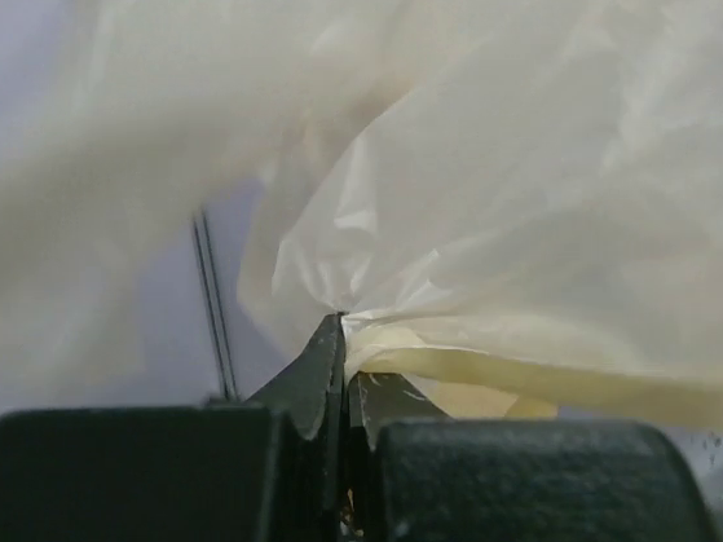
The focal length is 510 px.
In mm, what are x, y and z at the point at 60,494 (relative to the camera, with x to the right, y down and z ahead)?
(-18, 14, 30)

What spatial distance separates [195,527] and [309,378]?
6.7cm

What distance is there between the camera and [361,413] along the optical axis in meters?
0.081

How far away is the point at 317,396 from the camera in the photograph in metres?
0.088

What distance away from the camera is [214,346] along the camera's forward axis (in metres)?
1.134

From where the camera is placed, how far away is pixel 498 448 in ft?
0.107

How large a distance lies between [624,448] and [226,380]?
115.5cm

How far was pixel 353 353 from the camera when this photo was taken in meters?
0.113

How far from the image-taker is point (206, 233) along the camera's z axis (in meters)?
1.023

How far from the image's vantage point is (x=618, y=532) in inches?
1.17

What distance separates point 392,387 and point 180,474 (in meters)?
0.066

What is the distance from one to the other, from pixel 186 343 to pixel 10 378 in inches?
14.87

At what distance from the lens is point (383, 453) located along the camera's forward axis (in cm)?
3.5

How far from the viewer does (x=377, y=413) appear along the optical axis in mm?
80

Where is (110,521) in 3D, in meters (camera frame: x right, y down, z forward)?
(-0.015, 0.015, 0.030)

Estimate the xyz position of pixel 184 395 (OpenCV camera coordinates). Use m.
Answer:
(-0.370, 0.259, 1.047)
